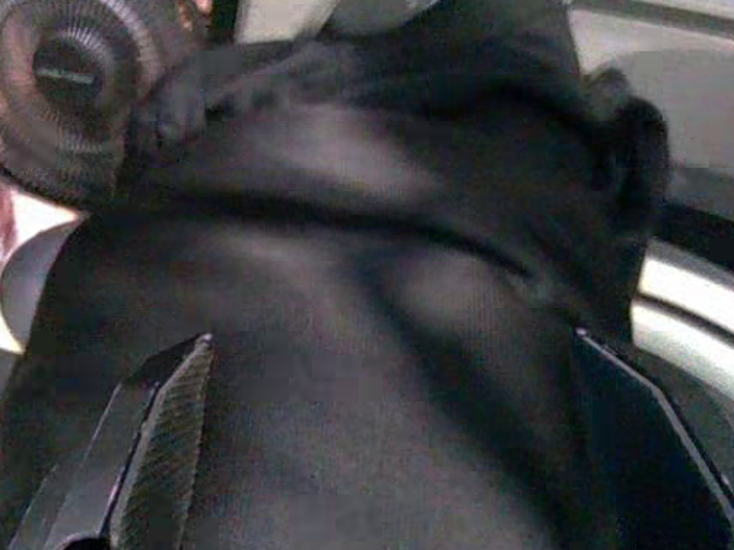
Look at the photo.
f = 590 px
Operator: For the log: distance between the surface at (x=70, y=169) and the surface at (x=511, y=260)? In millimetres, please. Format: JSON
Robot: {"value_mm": 769}
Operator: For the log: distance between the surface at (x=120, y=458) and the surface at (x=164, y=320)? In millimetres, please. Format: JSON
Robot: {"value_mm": 48}
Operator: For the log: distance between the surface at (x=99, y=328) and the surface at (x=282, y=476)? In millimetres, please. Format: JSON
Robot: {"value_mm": 51}
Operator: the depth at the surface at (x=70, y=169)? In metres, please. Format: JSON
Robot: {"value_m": 0.756}
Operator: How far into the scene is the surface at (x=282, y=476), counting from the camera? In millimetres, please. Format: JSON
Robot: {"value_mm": 103}
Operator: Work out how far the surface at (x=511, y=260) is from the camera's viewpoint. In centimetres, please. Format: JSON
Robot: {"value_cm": 13.0}
